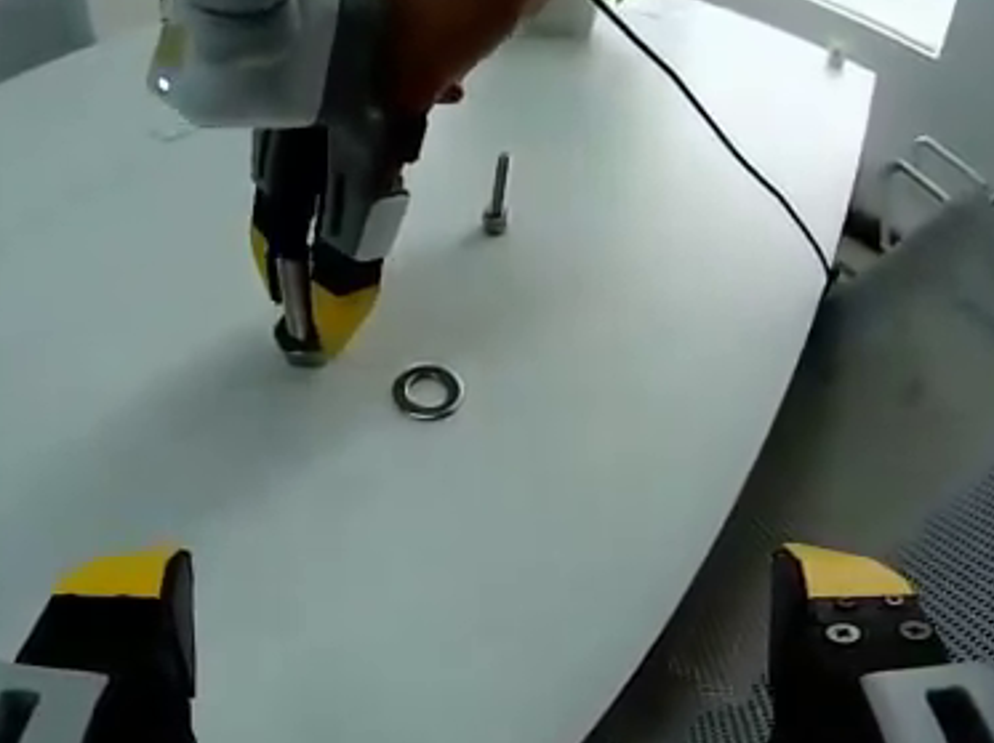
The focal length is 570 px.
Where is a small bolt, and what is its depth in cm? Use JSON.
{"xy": [502, 166], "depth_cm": 37.5}
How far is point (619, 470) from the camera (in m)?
0.26
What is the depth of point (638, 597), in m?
0.21
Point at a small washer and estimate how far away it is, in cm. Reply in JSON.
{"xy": [414, 374], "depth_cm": 29.3}
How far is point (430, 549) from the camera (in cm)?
22.1
